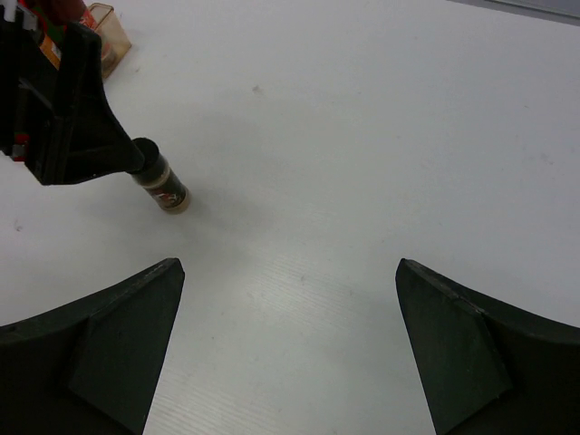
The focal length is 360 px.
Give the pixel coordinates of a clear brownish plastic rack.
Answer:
[106, 23]

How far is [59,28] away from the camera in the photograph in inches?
18.05

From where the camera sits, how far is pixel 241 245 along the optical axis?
1.331 ft

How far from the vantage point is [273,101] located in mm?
484

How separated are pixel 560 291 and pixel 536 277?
2.4 cm

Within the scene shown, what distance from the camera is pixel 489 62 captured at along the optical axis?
0.480 m

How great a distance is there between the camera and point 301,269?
1.275 feet

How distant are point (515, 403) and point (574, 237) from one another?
1.333 ft

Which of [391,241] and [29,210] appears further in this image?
[29,210]

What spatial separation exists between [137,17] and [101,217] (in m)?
0.356

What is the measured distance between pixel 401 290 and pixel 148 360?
0.313 ft

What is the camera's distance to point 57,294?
0.401 metres

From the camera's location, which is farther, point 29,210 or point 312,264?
point 29,210

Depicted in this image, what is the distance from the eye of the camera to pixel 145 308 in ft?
0.373

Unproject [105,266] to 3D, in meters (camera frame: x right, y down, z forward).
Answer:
(-0.209, 0.058, 0.409)

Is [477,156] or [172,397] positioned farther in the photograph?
[477,156]

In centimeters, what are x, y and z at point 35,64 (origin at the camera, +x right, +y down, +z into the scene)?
(-16.1, -9.7, 22.6)

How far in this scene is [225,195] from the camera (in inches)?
17.05
